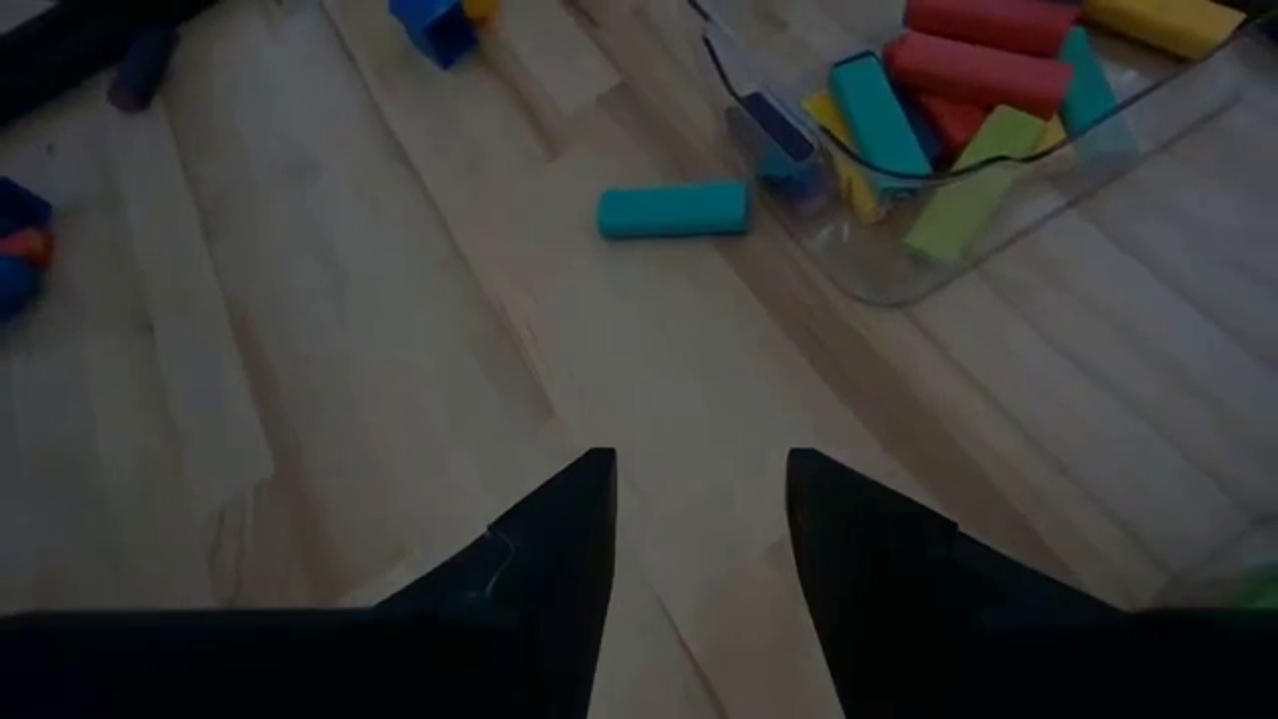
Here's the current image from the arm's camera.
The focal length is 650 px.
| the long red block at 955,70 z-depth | 11.9 inches |
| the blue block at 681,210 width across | 1.0 inches |
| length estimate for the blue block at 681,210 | 3.0 inches |
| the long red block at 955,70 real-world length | 3.3 inches |
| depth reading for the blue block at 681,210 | 12.8 inches |
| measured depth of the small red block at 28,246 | 16.6 inches |
